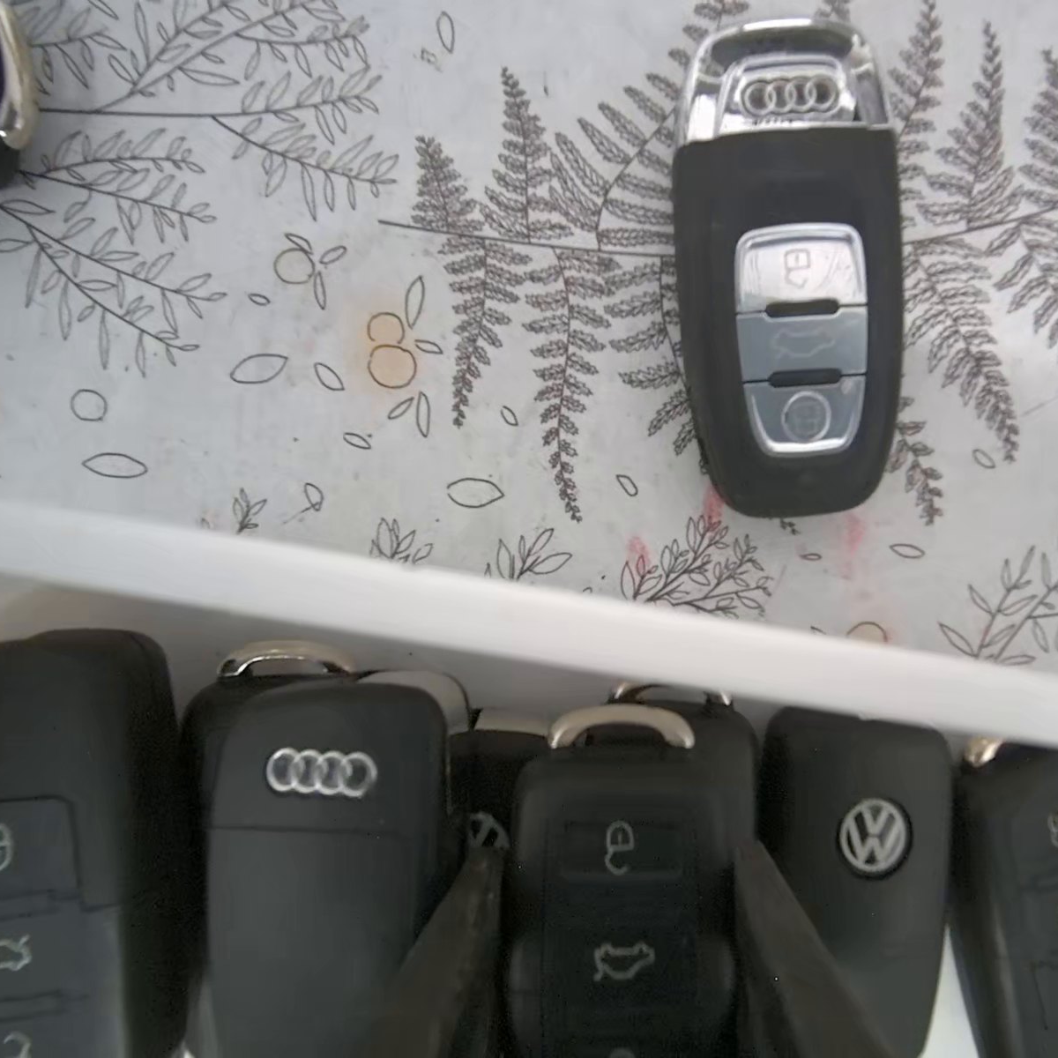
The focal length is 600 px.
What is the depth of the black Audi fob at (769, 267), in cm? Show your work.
Actual size: about 3.8 cm
Edges: (678, 272), (900, 262)
Apparent size = sqrt((900 - 678)^2 + (272 - 262)^2) = 222 px
Distance = focal length * actual size / apparent size = 600 * 3.8 / 222 = 10.3 cm
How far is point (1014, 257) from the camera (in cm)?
11.7
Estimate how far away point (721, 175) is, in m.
0.10
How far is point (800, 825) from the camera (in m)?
0.10
